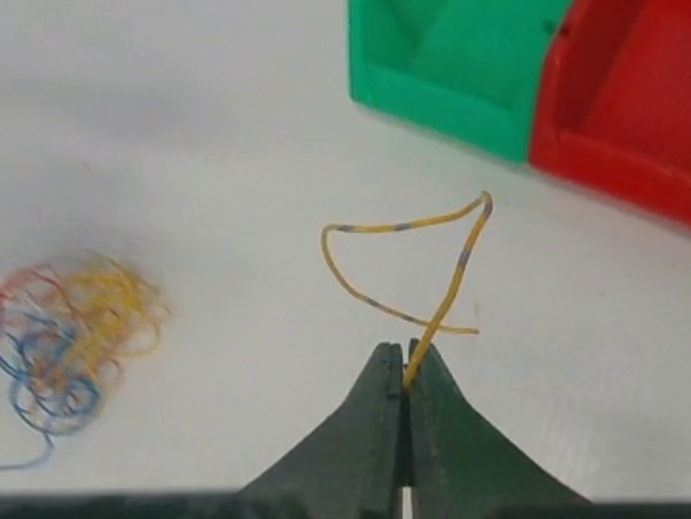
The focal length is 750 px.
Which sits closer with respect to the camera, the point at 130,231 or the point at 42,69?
the point at 130,231

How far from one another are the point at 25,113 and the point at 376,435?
58.8 cm

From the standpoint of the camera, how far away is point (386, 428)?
0.098m

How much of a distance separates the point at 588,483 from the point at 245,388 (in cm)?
21.1

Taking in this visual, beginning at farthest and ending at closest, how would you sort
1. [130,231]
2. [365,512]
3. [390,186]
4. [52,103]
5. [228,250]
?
[52,103]
[130,231]
[228,250]
[390,186]
[365,512]

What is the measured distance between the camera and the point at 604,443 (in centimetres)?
37.1

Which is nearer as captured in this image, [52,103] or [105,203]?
[105,203]

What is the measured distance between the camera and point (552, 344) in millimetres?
395

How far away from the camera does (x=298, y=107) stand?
50.4 centimetres

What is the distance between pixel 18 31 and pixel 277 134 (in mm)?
281

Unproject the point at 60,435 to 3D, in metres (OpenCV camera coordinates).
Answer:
(-0.188, 0.117, 0.509)

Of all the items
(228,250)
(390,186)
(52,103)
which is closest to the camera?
(390,186)

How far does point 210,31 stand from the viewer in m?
0.553

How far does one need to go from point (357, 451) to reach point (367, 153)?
39.4 cm

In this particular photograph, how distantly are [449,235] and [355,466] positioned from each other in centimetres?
35.8

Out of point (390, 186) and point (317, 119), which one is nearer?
point (390, 186)

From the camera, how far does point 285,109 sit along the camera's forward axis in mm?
507

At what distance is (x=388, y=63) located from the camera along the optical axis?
1.491 ft

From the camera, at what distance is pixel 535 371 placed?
1.297 ft

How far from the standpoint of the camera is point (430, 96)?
420 millimetres

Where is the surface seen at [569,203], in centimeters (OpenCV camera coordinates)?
(12.7, -3.2, 41.2)

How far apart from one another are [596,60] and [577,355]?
0.160 metres

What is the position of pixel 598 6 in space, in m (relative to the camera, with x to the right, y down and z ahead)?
(0.128, -0.128, 0.366)
